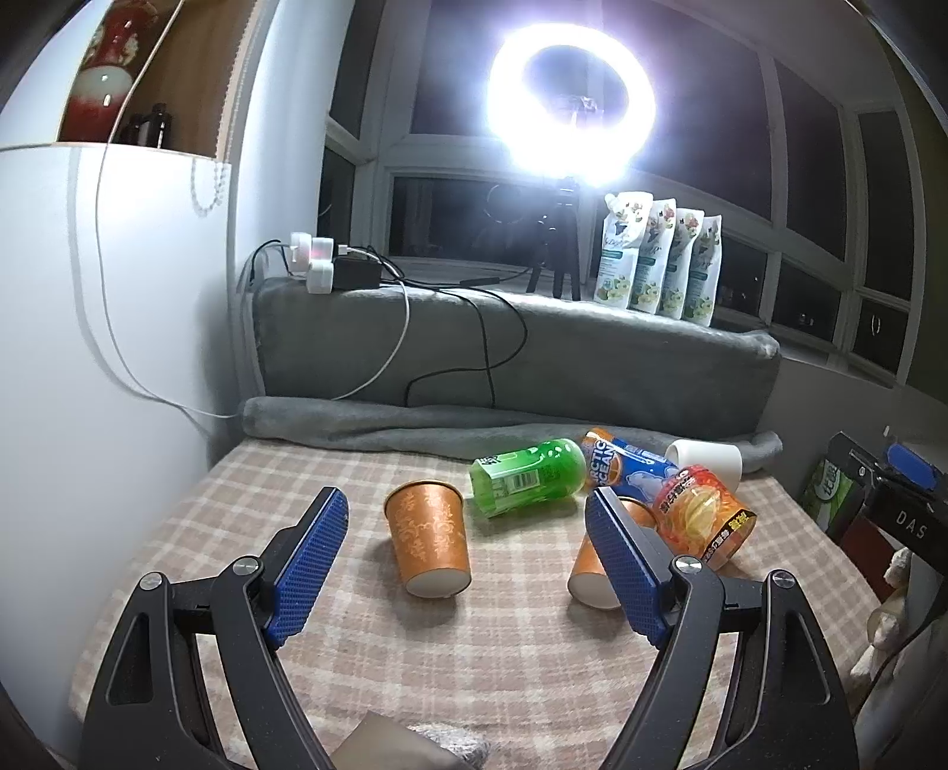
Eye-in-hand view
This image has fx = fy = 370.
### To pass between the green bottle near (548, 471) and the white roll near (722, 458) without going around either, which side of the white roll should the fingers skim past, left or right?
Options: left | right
left

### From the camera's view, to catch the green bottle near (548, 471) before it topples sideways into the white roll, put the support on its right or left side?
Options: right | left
right

